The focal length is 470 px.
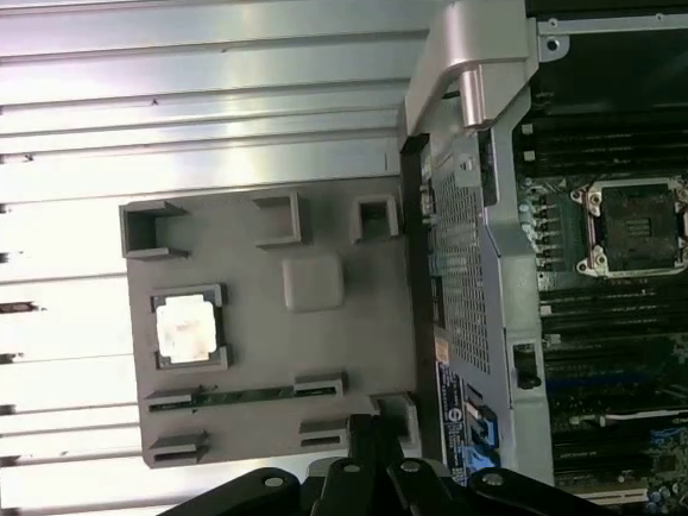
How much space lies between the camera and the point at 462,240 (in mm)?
266

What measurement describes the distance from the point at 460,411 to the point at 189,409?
203 millimetres

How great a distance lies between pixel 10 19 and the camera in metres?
0.378

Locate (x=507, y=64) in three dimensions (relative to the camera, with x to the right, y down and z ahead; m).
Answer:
(0.076, -0.089, 0.215)

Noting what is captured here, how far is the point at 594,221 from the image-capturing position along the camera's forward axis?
1.182 feet

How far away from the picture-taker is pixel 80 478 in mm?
368

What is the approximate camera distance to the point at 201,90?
38.0 centimetres

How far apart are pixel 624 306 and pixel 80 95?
1.518ft

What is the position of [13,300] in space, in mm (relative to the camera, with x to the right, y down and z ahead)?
(-263, 34, 370)

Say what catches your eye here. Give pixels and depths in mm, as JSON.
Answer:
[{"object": "socket", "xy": [637, 227], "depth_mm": 363}]

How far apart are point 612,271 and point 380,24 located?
27.0 cm

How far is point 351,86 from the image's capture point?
382 mm

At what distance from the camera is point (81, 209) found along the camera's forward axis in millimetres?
374

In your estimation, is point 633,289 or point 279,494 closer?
point 279,494

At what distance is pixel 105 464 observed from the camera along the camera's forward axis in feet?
1.208

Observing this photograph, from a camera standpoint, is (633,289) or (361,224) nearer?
(361,224)

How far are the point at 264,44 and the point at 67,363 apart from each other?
0.300 meters
